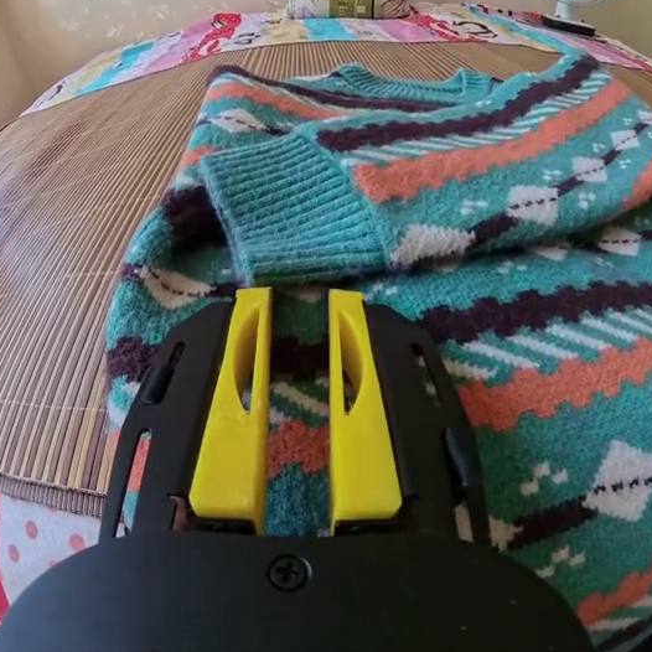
**Question:** Is it the case that the spot at <186, 6> is closer to the camera than the spot at <598, 475>? True or false?
**Answer:** false

**Question:** Is the spot at <519, 423> less than 10 cm from the camera? True or false?
**Answer:** false

**Question:** Say how far the spot at <591, 458> is from the spot at <414, 35>. Report lengths in centimeters.
**Answer:** 131.9

**Question:** camera distance: the spot at <299, 20> less than the spot at <591, 458>? True or false?
**Answer:** false

**Question:** depth of the spot at <599, 365>
Report lengths in centimeters.
**Answer:** 18.3

**Question:** Give me the depth of the spot at <414, 35>. Report lengths in centimeters.
**Answer:** 92.4

**Question:** Find the distance between the spot at <186, 6> and the spot at <519, 423>. Report lengths in centimeters.
**Answer:** 231.3

